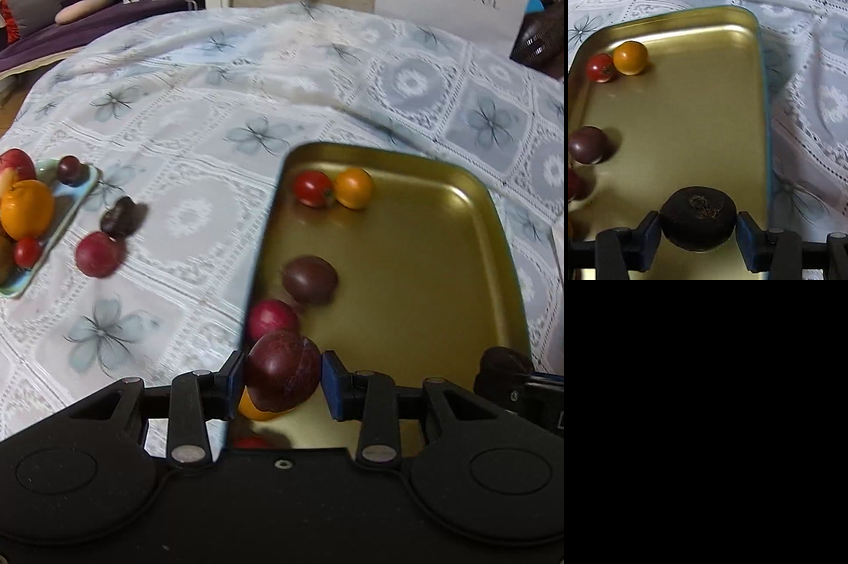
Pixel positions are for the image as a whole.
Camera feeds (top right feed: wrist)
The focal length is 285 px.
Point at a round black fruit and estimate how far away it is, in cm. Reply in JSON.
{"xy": [698, 223], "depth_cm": 12.9}
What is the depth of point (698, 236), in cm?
12.8
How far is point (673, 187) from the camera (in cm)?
24.7
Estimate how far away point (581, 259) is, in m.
0.08
